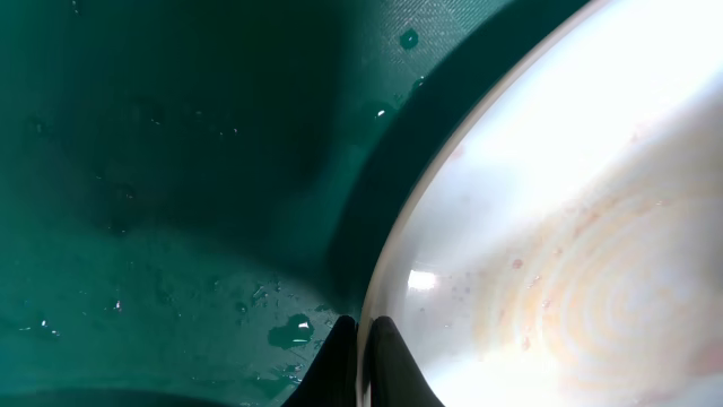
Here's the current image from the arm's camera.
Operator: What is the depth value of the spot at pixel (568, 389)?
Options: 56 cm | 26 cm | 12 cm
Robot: 12 cm
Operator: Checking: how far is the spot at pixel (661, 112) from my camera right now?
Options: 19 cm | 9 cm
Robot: 9 cm
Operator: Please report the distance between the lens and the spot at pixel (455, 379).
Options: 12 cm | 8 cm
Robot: 12 cm
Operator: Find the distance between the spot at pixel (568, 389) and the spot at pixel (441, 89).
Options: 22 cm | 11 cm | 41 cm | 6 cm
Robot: 11 cm
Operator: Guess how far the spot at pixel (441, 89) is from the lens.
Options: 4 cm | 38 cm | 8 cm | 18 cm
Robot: 8 cm
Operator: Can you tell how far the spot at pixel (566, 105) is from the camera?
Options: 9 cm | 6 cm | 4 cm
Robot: 9 cm
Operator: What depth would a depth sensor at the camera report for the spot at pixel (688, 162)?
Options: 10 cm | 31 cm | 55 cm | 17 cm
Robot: 10 cm
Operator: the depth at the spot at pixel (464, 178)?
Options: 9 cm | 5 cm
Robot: 9 cm
